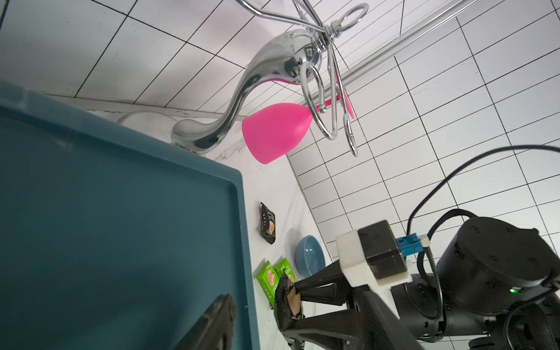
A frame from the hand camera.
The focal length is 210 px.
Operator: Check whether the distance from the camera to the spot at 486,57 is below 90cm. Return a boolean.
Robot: true
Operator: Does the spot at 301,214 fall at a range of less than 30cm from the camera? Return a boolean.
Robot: false
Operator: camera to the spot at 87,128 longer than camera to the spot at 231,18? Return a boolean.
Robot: false
